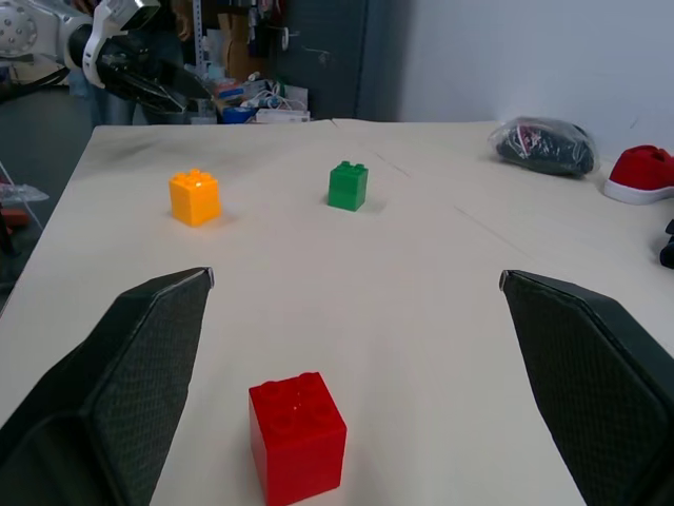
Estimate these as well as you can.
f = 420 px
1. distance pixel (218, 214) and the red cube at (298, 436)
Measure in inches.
10.6 in or so.
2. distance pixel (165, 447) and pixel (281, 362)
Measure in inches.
6.3 in or so.
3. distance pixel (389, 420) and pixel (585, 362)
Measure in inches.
5.8 in or so.
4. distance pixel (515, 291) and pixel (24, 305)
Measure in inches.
11.5 in or so.
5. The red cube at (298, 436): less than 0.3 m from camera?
yes
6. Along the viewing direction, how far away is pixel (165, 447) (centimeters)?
Roughly 7.3 cm.
